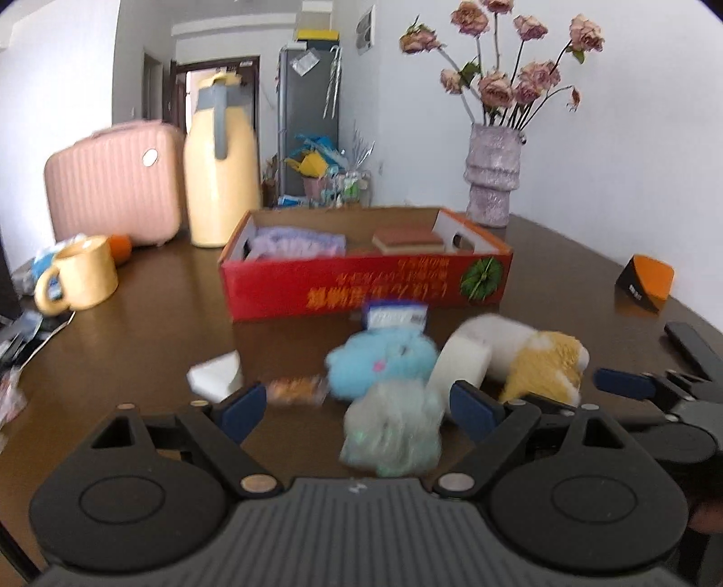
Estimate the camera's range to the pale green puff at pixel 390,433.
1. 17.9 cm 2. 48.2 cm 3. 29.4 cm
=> 1. 17.9 cm
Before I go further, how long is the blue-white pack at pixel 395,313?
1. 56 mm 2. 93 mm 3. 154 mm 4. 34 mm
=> 1. 56 mm
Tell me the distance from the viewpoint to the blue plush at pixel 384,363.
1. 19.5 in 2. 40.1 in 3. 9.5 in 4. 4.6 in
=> 3. 9.5 in
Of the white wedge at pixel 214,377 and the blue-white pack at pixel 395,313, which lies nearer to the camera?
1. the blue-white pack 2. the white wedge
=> 2. the white wedge
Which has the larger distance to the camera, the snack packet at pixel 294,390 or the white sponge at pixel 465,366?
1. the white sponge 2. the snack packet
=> 2. the snack packet
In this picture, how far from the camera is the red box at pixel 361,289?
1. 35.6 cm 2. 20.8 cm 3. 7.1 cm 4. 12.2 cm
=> 1. 35.6 cm
